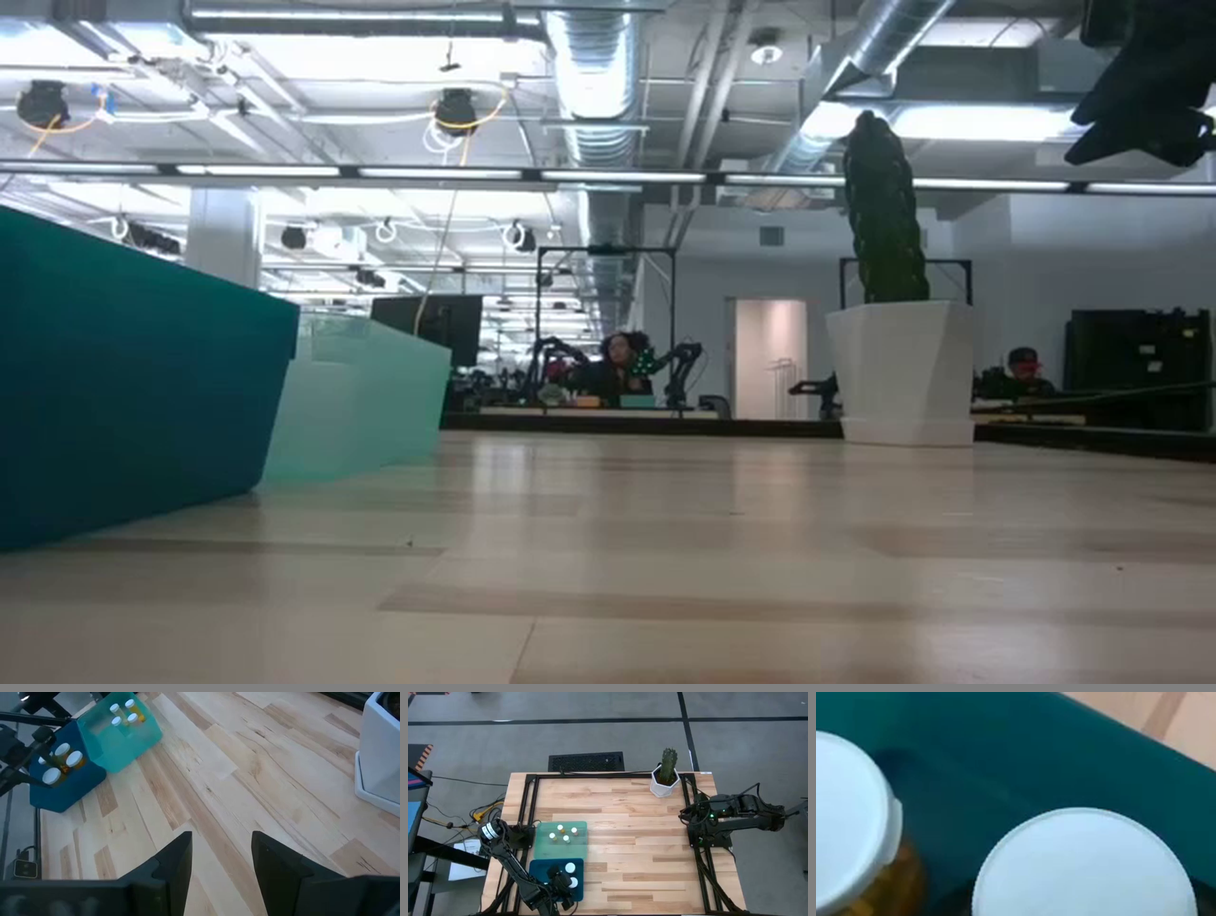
Where along the depth axis is the spot at pixel (1174, 788), counting from the camera, in inches? Just the number. 5.1
Where along the depth axis is the spot at pixel (954, 751), counting from the camera, in inches? Just the number. 7.0
Where along the depth axis is the spot at pixel (922, 826), counting from the camera, in inches? Just the number. 7.0
